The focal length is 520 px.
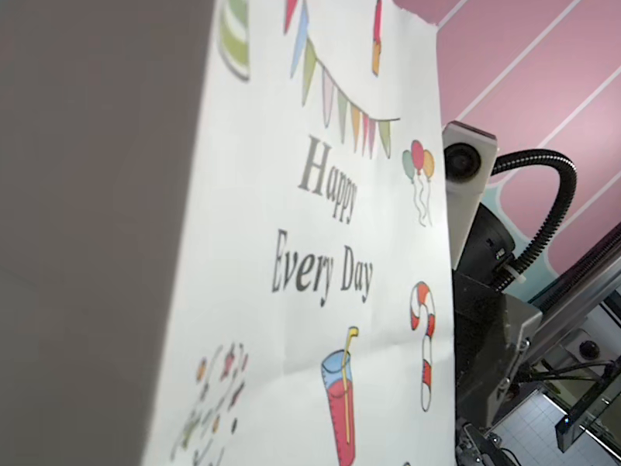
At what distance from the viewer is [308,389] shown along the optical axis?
0.426 ft

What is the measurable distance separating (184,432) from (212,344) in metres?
0.013

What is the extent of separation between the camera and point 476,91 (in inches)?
30.54

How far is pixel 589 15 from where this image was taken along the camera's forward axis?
78.3cm

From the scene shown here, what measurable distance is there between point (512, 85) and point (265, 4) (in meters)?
0.771

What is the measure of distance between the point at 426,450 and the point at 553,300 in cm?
67.2

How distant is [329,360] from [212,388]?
6.0cm

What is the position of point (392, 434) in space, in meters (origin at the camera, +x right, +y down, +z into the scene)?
(0.025, 0.063, 0.184)

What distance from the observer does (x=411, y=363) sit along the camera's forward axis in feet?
0.676

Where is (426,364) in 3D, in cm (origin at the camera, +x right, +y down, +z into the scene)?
(4.3, 4.9, 22.1)

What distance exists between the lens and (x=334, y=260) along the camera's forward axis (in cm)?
14.0

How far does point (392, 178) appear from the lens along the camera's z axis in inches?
7.63

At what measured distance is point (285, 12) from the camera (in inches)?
3.31

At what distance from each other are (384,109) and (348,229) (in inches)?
2.01

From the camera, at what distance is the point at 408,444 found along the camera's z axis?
197 mm

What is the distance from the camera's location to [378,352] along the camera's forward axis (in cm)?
17.7

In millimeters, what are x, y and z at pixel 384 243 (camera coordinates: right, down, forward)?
(22, 3, 185)
